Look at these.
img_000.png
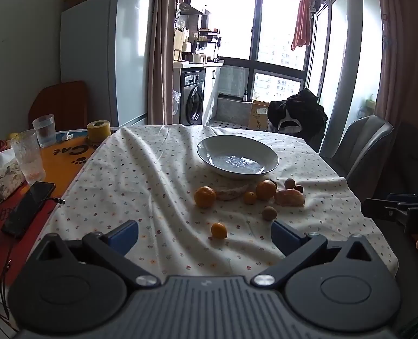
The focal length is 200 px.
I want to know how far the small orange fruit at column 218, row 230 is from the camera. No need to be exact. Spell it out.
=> thirty centimetres
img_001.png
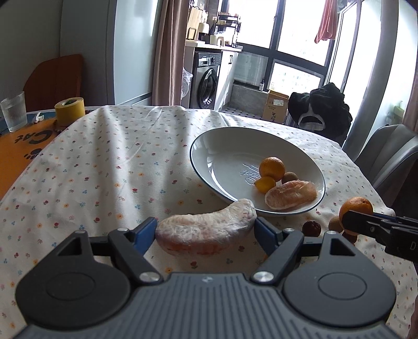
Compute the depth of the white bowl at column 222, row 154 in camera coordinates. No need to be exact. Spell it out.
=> thirty-one centimetres
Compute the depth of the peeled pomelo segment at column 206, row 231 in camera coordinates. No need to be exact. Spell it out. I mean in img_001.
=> twelve centimetres
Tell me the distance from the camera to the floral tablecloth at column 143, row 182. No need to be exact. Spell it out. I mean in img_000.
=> forty-one centimetres
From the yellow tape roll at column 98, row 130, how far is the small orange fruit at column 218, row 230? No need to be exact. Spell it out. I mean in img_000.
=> forty-nine centimetres
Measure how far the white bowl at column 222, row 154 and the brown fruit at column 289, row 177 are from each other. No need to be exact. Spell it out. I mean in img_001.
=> eleven centimetres
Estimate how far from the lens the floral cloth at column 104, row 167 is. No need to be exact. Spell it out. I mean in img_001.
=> twenty-six centimetres
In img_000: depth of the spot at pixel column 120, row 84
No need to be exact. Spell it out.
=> ninety-eight centimetres
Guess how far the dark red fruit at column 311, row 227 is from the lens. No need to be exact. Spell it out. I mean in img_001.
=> twenty-one centimetres
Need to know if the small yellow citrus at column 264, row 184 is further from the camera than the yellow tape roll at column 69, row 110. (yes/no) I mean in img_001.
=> no
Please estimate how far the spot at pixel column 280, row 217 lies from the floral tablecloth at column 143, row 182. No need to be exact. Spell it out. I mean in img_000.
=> twenty-nine centimetres
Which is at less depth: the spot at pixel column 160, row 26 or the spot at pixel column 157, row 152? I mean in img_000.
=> the spot at pixel column 157, row 152
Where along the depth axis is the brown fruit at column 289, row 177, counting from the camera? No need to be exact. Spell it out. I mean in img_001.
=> twenty-seven centimetres
